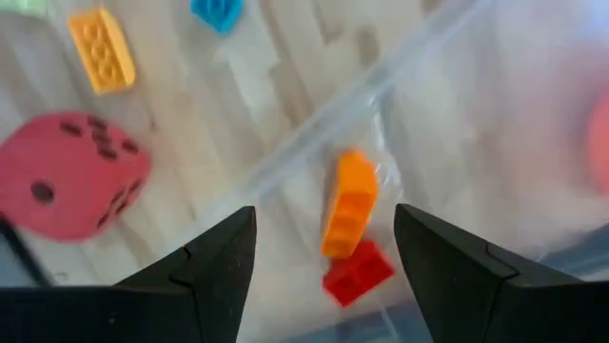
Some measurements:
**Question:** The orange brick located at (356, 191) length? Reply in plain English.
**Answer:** Around 101 mm long.

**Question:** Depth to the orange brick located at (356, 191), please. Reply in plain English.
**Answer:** Looks like 242 mm.

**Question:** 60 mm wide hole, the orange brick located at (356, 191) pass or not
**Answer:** Yes

